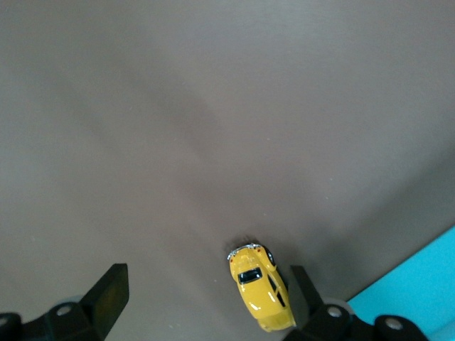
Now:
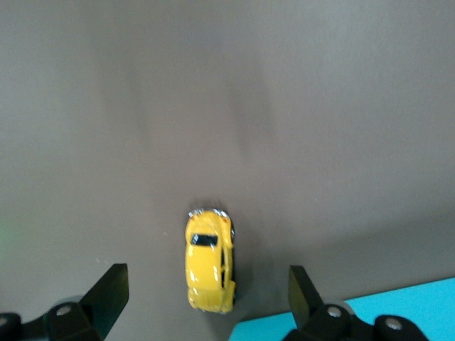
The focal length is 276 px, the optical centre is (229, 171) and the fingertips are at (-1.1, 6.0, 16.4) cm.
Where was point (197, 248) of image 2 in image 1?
[247, 283]
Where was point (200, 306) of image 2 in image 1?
[274, 328]
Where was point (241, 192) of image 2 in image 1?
[260, 220]
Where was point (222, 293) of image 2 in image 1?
[285, 310]
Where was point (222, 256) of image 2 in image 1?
[270, 281]
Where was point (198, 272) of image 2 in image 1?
[257, 301]
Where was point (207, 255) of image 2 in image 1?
[258, 285]
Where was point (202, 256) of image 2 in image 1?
[255, 288]
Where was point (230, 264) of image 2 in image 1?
[281, 283]
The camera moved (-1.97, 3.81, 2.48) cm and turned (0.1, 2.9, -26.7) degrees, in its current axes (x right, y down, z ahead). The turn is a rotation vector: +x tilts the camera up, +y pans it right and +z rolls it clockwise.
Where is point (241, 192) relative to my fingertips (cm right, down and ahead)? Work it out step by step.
Match in image 1: (260, 220)
Lens distortion: small
With the camera's turn undone = (260, 220) rotated by (-0.1, -2.9, 26.7) degrees = (221, 226)
Disparity in y = 226 − 192 = 34 px
Pixels from centre = 226 − 171 = 55 px
Depth = (focal length × move down − pixels from centre × move ahead) ÷ disparity = (276 × 3.81 − 55 × 2.48) ÷ 34 = (1051.56 − 136.4) ÷ 34 = 915.16 ÷ 34 = 26.9 cm
Right of the camera = (x − centre x) × depth ÷ focal length = (241 − 229) × 26.9 ÷ 276 = 1.2 cm
Down from the camera = (y − centre y) × depth ÷ focal length = (192 − 171) × 26.9 ÷ 276 = 2.0 cm
From the fingertips = (right, down, depth) − fingertips = (1.2, 2.0, 26.9) − (-1.1, 6.0, 16.4) = (2.3, -4.0, 10.5) cm
Between the fingers? no
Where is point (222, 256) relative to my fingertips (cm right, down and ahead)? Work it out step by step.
Match in image 1: (270, 281)
Lens distortion: small
With the camera's turn undone = (270, 281) rotated by (-0.1, -2.9, 26.7) degrees = (203, 285)
Disparity in y = 285 − 256 = 29 px
Pixels from centre = 285 − 171 = 114 px
Depth = (focal length × move down − pixels from centre × move ahead) ÷ disparity = (276 × 3.81 − 114 × 2.48) ÷ 29 = (1051.56 − 282.72) ÷ 29 = 768.84 ÷ 29 = 26.5 cm
Right of the camera = (x − centre x) × depth ÷ focal length = (222 − 229) × 26.5 ÷ 276 = -0.7 cm
Down from the camera = (y − centre y) × depth ÷ focal length = (256 − 171) × 26.5 ÷ 276 = 8.2 cm
From the fingertips = (right, down, depth) − fingertips = (-0.7, 8.2, 26.5) − (-1.1, 6.0, 16.4) = (0.4, 2.2, 10.1) cm
Between the fingers? no
